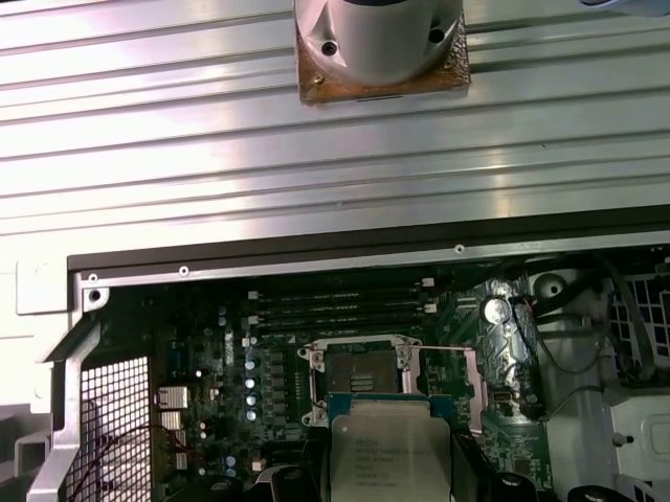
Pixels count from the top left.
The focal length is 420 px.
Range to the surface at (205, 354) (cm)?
35.5 cm
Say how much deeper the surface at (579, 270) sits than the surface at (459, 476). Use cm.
22.2 cm
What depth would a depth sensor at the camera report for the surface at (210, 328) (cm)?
35.6 cm
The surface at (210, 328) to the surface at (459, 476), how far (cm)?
26.8 cm
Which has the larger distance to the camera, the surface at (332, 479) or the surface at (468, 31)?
the surface at (468, 31)
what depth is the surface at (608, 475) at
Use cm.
33.2 cm
